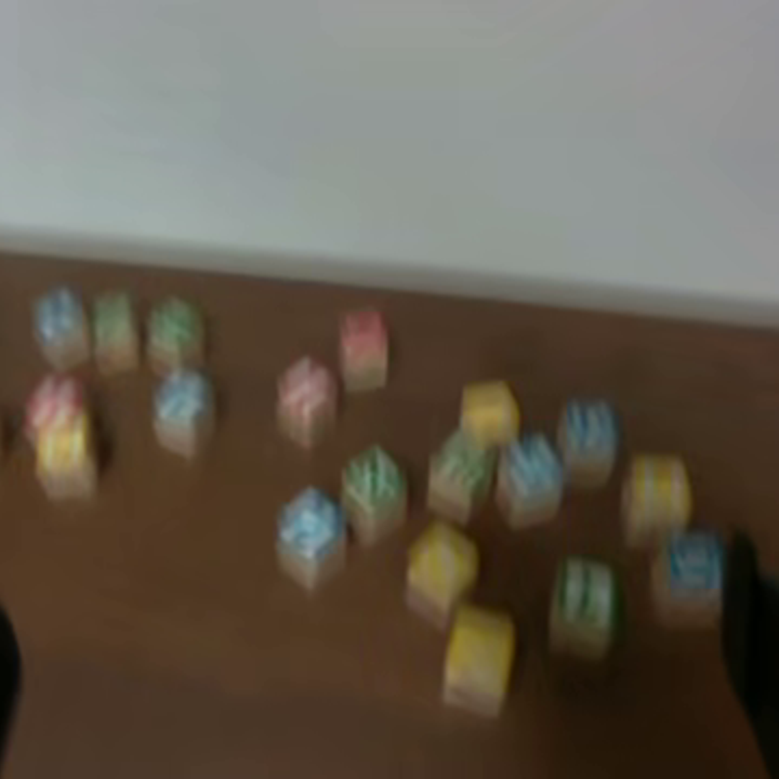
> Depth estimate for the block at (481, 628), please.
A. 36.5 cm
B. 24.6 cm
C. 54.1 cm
A
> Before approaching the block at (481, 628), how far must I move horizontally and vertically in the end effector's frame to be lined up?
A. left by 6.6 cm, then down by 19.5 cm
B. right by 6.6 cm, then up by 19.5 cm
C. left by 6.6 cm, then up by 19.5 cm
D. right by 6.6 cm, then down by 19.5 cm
D
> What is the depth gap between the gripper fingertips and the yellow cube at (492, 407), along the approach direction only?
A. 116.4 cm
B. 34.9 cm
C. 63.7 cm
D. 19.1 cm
B
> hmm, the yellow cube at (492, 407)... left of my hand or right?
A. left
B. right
B
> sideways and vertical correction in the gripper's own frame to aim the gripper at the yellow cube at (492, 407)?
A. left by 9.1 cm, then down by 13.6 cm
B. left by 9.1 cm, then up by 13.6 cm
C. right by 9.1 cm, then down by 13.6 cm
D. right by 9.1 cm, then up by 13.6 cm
C
